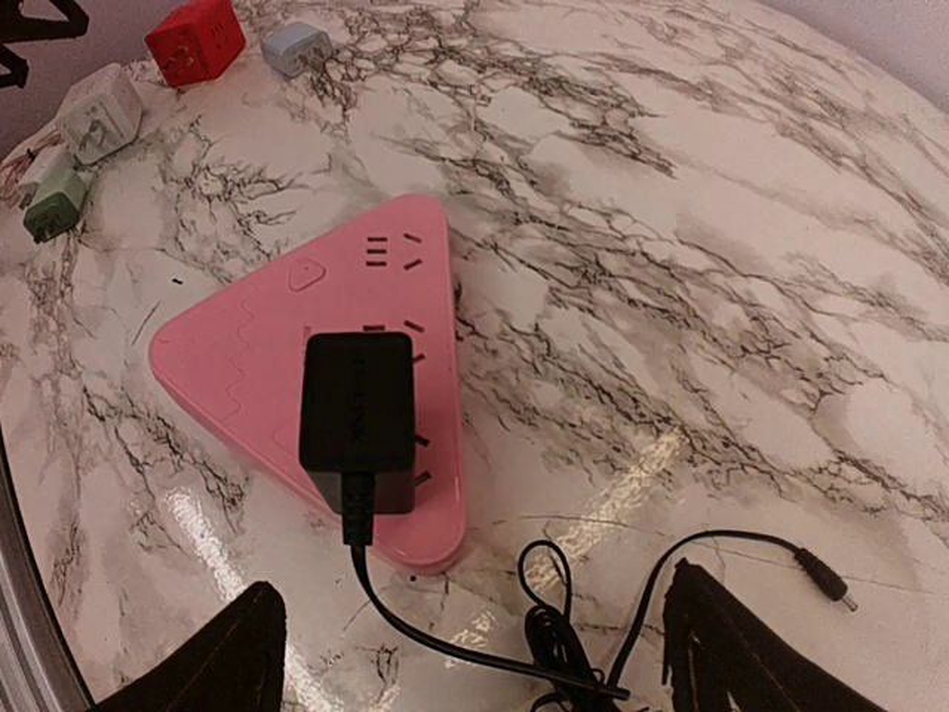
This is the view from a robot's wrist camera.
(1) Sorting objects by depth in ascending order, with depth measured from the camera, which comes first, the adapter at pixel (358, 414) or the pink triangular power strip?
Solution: the adapter
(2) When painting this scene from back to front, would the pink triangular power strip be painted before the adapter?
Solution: yes
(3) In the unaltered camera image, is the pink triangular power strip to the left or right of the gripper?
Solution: left
